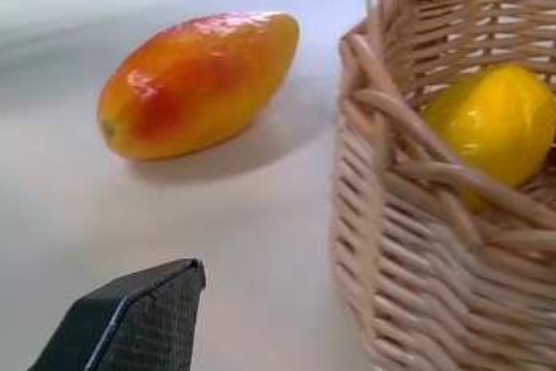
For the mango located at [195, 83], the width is 5.6 cm.
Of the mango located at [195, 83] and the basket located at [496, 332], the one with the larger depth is the mango.
